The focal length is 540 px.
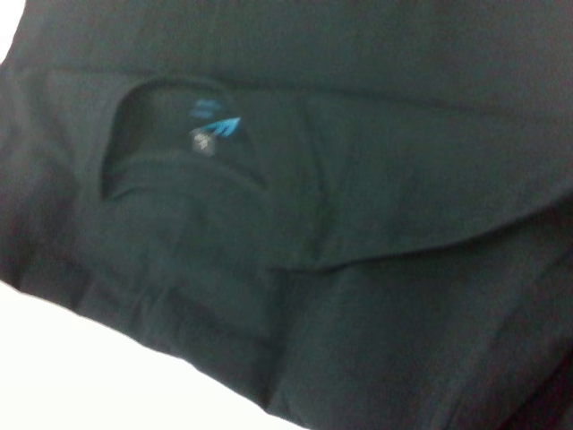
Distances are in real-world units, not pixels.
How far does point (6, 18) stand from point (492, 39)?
1.488 ft

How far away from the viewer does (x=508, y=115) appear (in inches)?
9.54

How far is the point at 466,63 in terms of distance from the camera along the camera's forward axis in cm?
25.8

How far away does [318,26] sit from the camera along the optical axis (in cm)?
31.4

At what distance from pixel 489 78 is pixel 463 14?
0.122 ft

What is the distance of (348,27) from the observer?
30.2cm

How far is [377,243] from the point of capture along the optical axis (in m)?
0.263

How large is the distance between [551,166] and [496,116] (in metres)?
0.035

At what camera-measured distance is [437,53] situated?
0.268 m

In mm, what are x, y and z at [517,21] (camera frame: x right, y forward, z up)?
(102, 247, 88)

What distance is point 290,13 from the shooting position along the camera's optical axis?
32.6 cm

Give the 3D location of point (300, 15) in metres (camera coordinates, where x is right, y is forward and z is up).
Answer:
(0.005, 0.322, 0.118)

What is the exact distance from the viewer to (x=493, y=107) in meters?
0.247

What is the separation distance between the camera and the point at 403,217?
0.854ft

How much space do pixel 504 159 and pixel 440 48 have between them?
0.218 feet

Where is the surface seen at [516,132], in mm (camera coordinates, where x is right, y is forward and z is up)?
(98, 240, 37)
